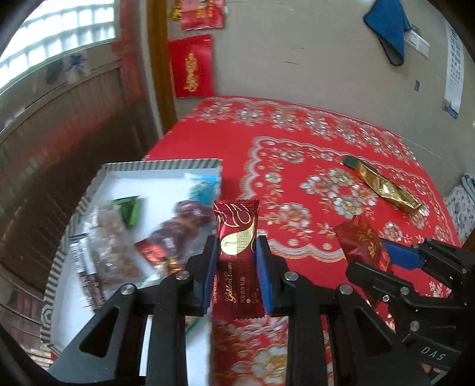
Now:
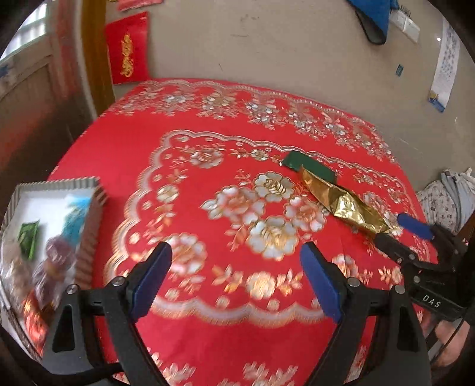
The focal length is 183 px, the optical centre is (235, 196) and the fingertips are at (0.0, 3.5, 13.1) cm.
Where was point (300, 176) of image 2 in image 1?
[357, 171]
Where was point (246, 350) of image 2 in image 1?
[346, 279]
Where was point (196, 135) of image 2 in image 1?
[278, 141]
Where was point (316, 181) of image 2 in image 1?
[369, 173]
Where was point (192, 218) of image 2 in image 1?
[296, 193]
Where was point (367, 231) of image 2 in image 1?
[405, 207]
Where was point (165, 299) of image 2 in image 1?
[289, 244]
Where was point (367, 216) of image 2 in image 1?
[404, 198]
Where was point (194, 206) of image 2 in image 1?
[295, 186]
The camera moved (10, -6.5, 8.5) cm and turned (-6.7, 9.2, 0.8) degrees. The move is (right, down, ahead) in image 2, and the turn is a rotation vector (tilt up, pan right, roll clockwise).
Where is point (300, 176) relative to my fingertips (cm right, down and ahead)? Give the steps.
Match in image 1: (357, 171)
Lens distortion: too large to triangulate
Depth ≈ 25.1 cm
Right of the camera ≈ 9.4 cm
Down from the camera ≈ -2.9 cm
Offset = (right, down, depth) - fingertips = (9.4, -2.9, 25.1) - (0.0, 3.5, 13.1) = (9.4, -6.4, 12.0) cm
Is that point where the fingertips would close? no
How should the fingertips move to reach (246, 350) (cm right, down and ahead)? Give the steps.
Match in image 1: (346, 279)
Lens distortion: too large to triangulate
Depth ≈ 13.0 cm
Right of the camera ≈ 1.1 cm
Down from the camera ≈ 14.9 cm
Offset = (right, down, depth) - fingertips = (1.1, 14.9, 13.0) - (0.0, 3.5, 13.1) = (1.1, 11.4, -0.1) cm
Is that point where the fingertips would close? no
